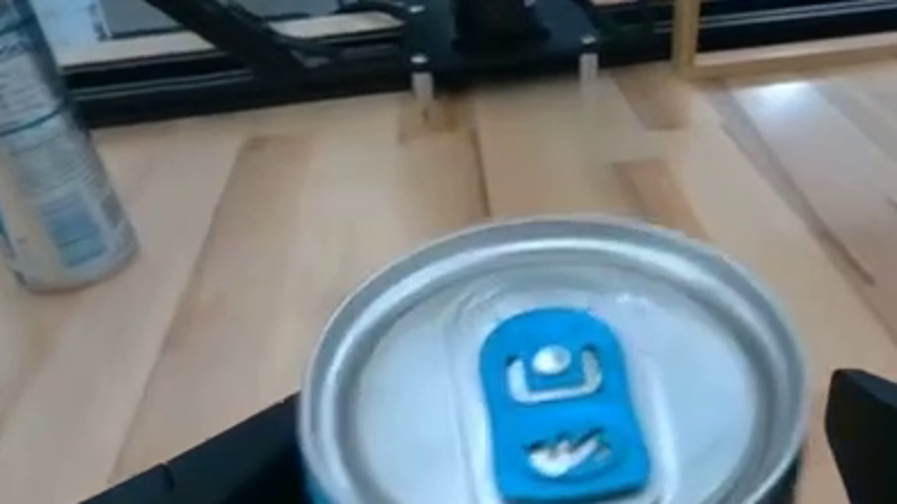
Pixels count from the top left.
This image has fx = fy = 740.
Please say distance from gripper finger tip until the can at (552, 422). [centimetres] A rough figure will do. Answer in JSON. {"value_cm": 3}
